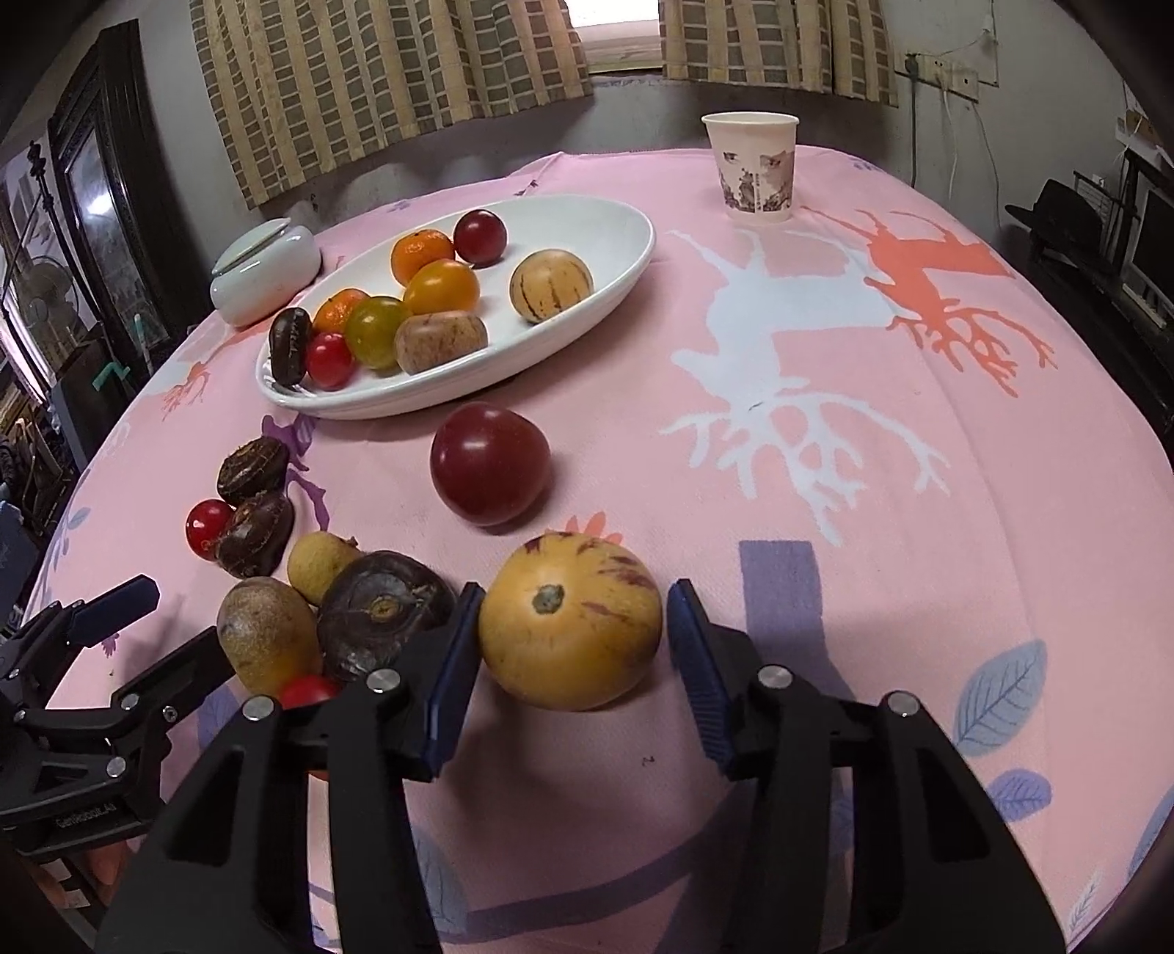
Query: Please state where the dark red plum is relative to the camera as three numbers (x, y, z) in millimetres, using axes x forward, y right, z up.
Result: [134, -27, 5]
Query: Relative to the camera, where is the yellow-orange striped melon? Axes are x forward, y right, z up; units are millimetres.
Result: [97, -2, -31]
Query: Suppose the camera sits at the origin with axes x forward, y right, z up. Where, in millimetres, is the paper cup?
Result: [243, 120, 219]
